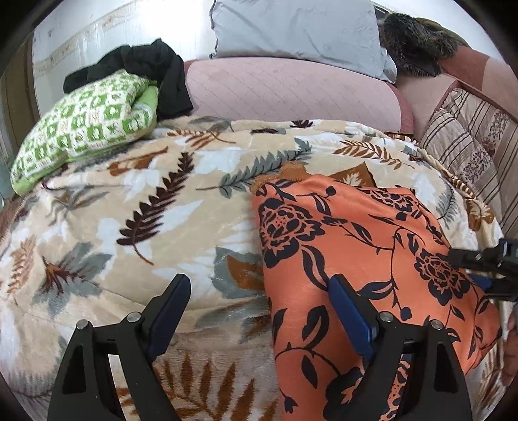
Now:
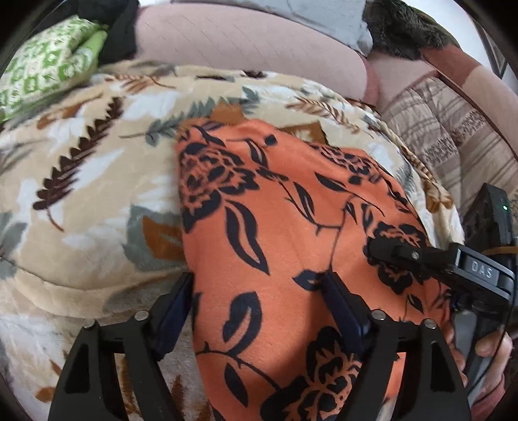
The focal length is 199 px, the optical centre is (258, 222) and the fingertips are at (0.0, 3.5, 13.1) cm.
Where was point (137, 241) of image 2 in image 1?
[223, 275]
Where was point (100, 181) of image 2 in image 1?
[184, 226]
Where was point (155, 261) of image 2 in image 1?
[240, 290]
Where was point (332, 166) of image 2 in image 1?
[381, 207]
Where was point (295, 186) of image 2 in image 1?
[352, 225]
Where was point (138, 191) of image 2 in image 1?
[220, 236]
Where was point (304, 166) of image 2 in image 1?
[359, 210]
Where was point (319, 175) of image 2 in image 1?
[372, 215]
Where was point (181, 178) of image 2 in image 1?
[262, 226]
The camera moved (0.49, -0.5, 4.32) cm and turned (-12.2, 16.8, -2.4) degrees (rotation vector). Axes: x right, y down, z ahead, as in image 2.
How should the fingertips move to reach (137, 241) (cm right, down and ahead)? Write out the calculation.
In image 1: (223, 275)
Lens distortion: too large to triangulate
Depth by eye ~ 13.4 cm
Right of the camera ~ -9.4 cm
Down from the camera ~ 1.4 cm
From the fingertips = (right, down, depth) - fingertips = (-9.4, 1.4, 13.4) - (0.0, 3.5, 13.1) = (-9.4, -2.1, 0.3) cm
If I closed now, would that point be between the fingertips? no
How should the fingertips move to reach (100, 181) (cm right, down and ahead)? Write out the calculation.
In image 1: (184, 226)
Lens distortion: too large to triangulate
Depth by eye ~ 14.6 cm
Right of the camera ~ -15.3 cm
Down from the camera ~ -4.0 cm
From the fingertips = (right, down, depth) - fingertips = (-15.3, -4.0, 14.6) - (0.0, 3.5, 13.1) = (-15.3, -7.5, 1.5) cm
If I closed now, would that point be between the fingertips? no
